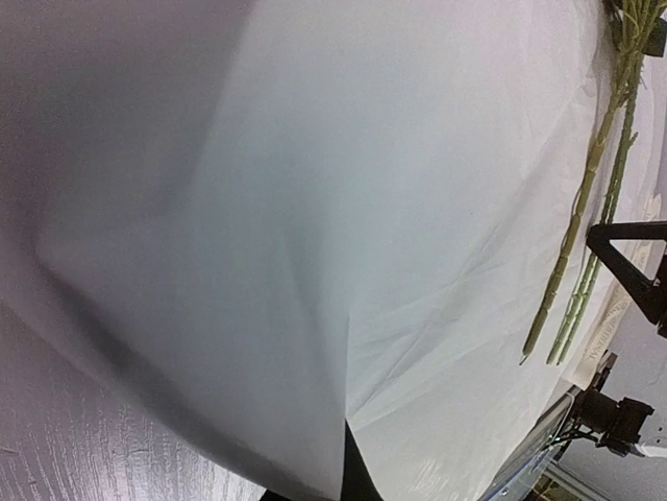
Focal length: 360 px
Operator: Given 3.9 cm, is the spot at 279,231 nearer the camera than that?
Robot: No.
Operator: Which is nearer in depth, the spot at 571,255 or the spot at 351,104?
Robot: The spot at 351,104.
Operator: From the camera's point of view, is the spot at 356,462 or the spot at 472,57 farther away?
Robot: The spot at 472,57.
